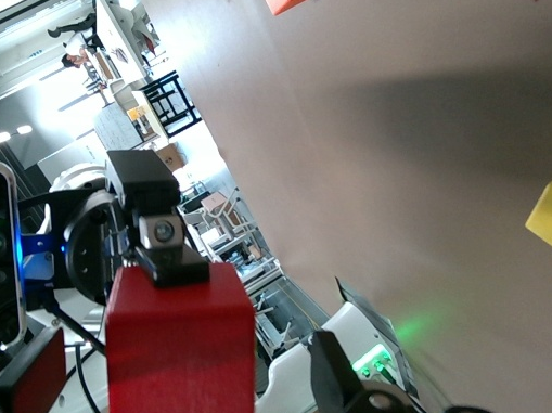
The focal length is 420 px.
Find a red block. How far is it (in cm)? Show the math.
Pixel: (180, 341)
Opposite edges: (107, 357), (253, 351)
Apparent span = √((253 − 107)² + (357 − 351)²) = 146 px
True span ≈ 6.9 cm
Depth = focal length × true span / apparent span = 420 × 6.9 / 146 = 19.8 cm
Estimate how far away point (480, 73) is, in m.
0.31
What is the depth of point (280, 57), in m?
0.60
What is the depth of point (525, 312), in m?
0.41
